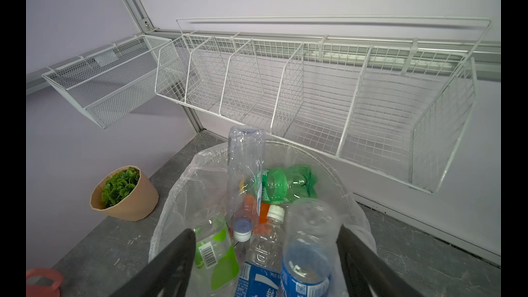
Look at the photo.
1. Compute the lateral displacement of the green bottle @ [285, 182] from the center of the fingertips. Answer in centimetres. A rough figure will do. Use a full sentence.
For the fingers to line up with the green bottle @ [285, 182], the hand should shift 4 cm to the right.
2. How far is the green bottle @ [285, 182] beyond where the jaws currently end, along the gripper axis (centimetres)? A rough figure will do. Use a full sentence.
Ignoring sideways offset, the green bottle @ [285, 182] is ahead of the fingertips along the gripper's pointing direction by 16 cm.
